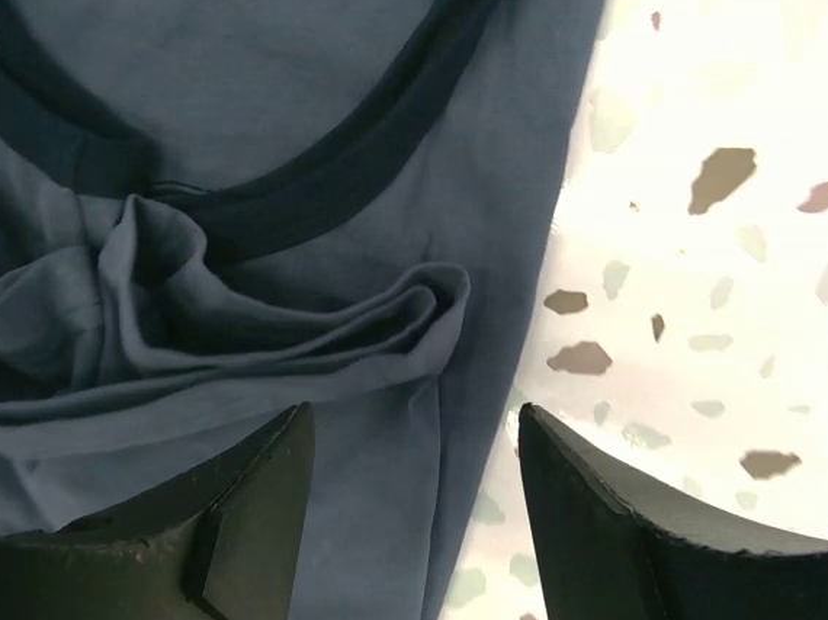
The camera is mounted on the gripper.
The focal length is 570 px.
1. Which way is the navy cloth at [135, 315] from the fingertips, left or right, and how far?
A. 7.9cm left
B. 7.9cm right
A. 7.9cm left
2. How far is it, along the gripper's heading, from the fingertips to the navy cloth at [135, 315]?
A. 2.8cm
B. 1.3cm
A. 2.8cm
